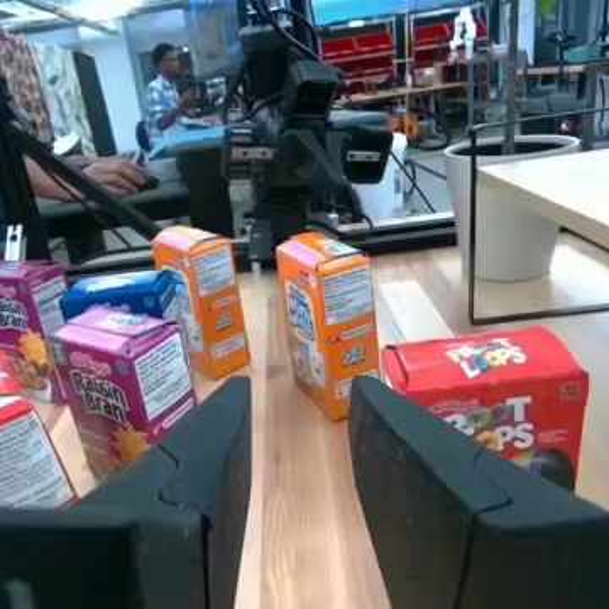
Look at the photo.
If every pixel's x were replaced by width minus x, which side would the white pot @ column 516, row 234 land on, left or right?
Left.
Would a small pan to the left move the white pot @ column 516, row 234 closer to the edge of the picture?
Yes.
